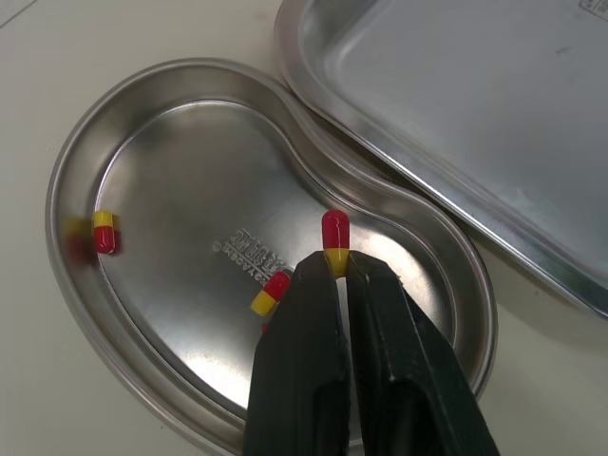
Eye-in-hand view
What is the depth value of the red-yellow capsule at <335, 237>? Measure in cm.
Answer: 10.6 centimetres
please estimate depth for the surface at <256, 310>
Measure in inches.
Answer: 5.7 inches
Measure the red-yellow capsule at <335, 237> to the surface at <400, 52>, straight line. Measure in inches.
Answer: 5.1 inches
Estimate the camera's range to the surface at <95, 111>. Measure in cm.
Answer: 15.4 centimetres
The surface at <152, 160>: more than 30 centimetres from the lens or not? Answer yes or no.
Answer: no
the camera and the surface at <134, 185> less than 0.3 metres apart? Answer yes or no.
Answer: yes
